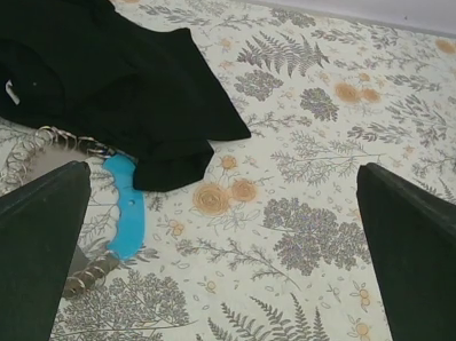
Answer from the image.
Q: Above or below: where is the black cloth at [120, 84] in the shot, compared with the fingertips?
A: above
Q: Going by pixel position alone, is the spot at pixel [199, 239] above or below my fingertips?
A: below
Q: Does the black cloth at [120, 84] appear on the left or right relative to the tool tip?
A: left
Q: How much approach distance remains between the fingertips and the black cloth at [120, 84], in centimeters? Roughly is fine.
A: about 27 cm
